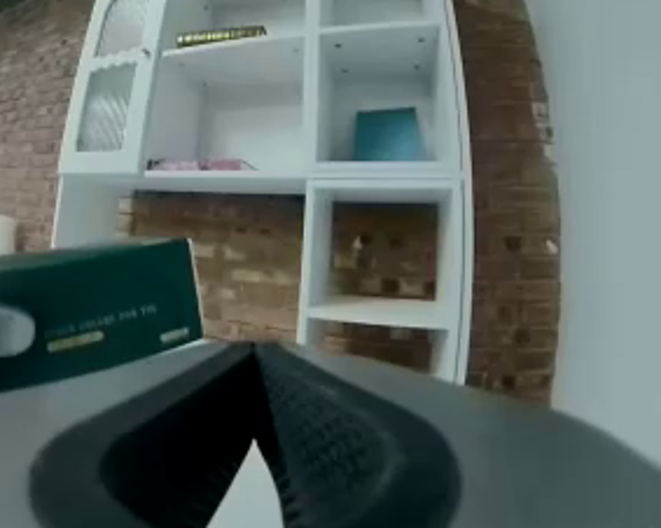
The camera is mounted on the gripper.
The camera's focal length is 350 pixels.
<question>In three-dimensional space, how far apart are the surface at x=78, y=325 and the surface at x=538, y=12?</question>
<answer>roughly 1234 mm</answer>
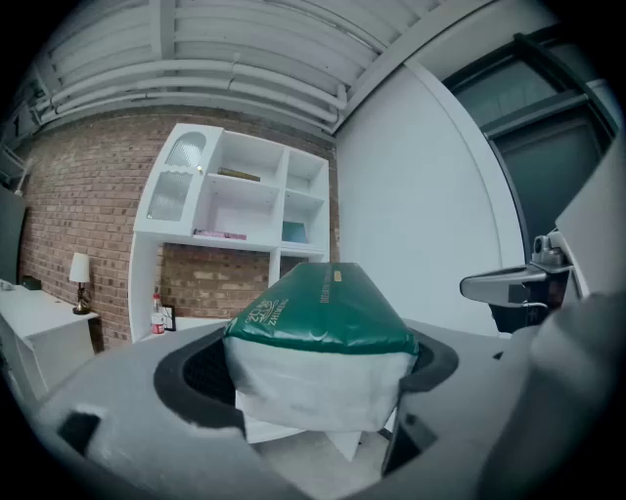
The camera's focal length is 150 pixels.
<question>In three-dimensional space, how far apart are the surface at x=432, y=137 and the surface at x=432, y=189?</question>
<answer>roughly 351 mm</answer>
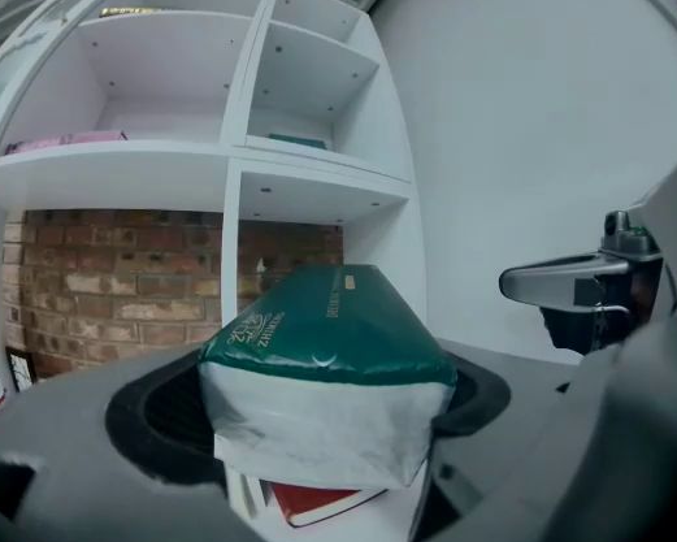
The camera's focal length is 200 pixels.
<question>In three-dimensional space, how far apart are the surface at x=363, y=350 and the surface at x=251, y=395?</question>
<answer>roughly 45 mm</answer>
